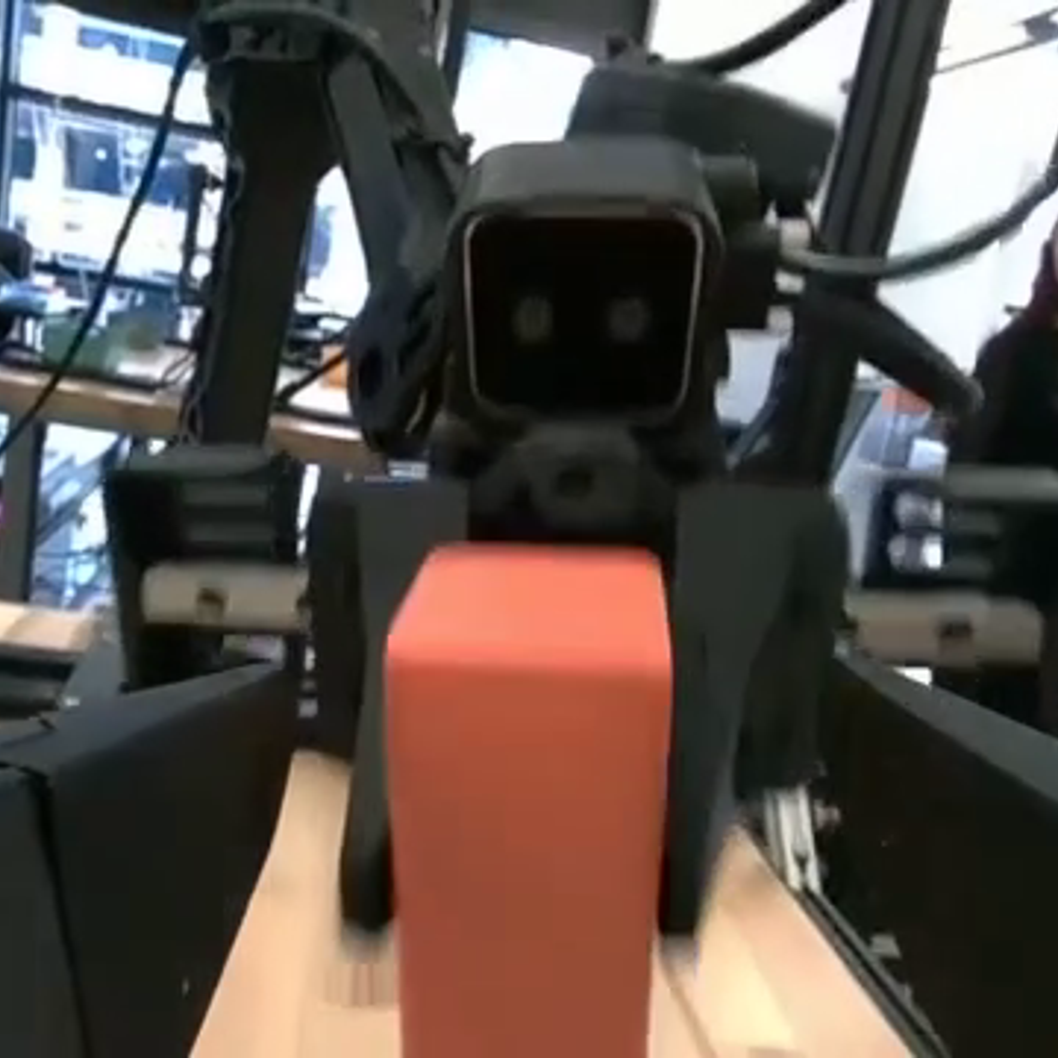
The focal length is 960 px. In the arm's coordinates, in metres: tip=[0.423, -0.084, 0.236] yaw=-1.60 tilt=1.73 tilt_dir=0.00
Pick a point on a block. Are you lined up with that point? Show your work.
Block: at (524, 771)
Where the gripper would land if lowered vertically: (556, 703)
Error right in the image ≈ -0.004 m
Error up in the image ≈ -0.007 m
Image right, in the arm's axes = (cos(yaw), sin(yaw)) = (cos(-1.60), sin(-1.60)) = (-0.029, -1.000)
Image up, in the arm's axes = (-sin(yaw), cos(yaw)) = (1.000, -0.029)
Move = error right × image right + error up × image up = -0.004 × (-0.029, -1.000) + (-0.007) × (1.000, -0.029) = (-0.007, 0.004) m
New position = tip + move = (0.423, -0.084) + (-0.007, 0.004) = (0.416, -0.080) m
Length of the move = √((-0.007)² + 0.004²) = 0.008 m
Lined up (within 0.02 m)? 0.008 < 0.02, so yes
